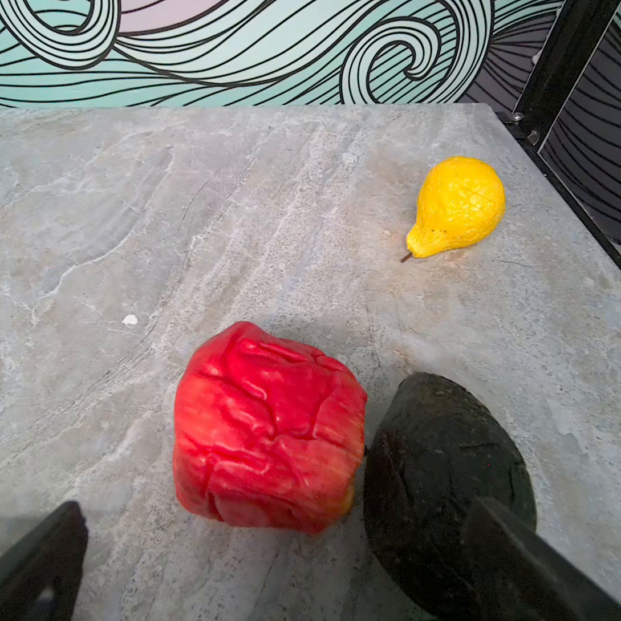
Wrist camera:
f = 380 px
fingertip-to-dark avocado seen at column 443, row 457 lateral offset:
Right 5.6 cm
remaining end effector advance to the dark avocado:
2.9 cm
